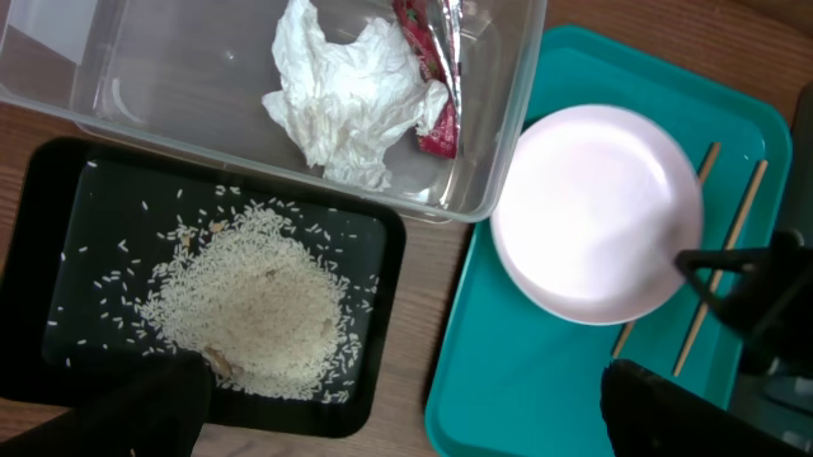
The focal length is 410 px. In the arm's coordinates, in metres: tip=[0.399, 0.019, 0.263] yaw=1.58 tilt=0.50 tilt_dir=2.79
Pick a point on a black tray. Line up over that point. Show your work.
Black tray: at (57, 227)
Going straight down, the gripper lands at: (348, 270)
Offset right in the image ≈ -0.223 m
Offset up in the image ≈ 0.035 m
Image right, in the arm's axes = (cos(yaw), sin(yaw)) = (cos(1.58), sin(1.58)) = (-0.009, 1.000)
Image up, in the arm's axes = (-sin(yaw), cos(yaw)) = (-1.000, -0.009)
Move = offset right × image right + offset up × image up = -0.223 × (-0.009, 1.000) + 0.035 × (-1.000, -0.009) = (-0.033, -0.223) m
Target = tip + move = (0.399, 0.019) + (-0.033, -0.223) = (0.366, -0.204) m
Length of the move = √((-0.033)² + (-0.223)²) = 0.225 m
Lined up before moving (within 0.02 m)? 0.225 ≥ 0.02, so no
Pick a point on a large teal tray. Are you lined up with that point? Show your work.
Large teal tray: at (512, 406)
Going straight down, the gripper lands at: (348, 270)
Offset right in the image ≈ 0.154 m
Offset up in the image ≈ -0.129 m
Image right, in the arm's axes = (cos(yaw), sin(yaw)) = (cos(1.58), sin(1.58)) = (-0.009, 1.000)
Image up, in the arm's axes = (-sin(yaw), cos(yaw)) = (-1.000, -0.009)
Move = offset right × image right + offset up × image up = 0.154 × (-0.009, 1.000) + (-0.129) × (-1.000, -0.009) = (0.128, 0.155) m
Target = tip + move = (0.399, 0.019) + (0.128, 0.155) = (0.527, 0.174) m
Length of the move = √(0.128² + 0.155²) = 0.201 m
Lined up (within 0.02 m)? 0.201 ≥ 0.02, so no
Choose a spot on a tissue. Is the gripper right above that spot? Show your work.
Tissue: at (353, 99)
Going straight down, the gripper lands at: (348, 270)
Offset right in the image ≈ 0.000 m
Offset up in the image ≈ 0.139 m
Image right, in the arm's axes = (cos(yaw), sin(yaw)) = (cos(1.58), sin(1.58)) = (-0.009, 1.000)
Image up, in the arm's axes = (-sin(yaw), cos(yaw)) = (-1.000, -0.009)
Move = offset right × image right + offset up × image up = 0.000 × (-0.009, 1.000) + 0.139 × (-1.000, -0.009) = (-0.139, -0.001) m
Target = tip + move = (0.399, 0.019) + (-0.139, -0.001) = (0.260, 0.018) m
Length of the move = √((-0.139)² + (-0.001)²) = 0.139 m
Lined up (within 0.02 m)? 0.139 ≥ 0.02, so no
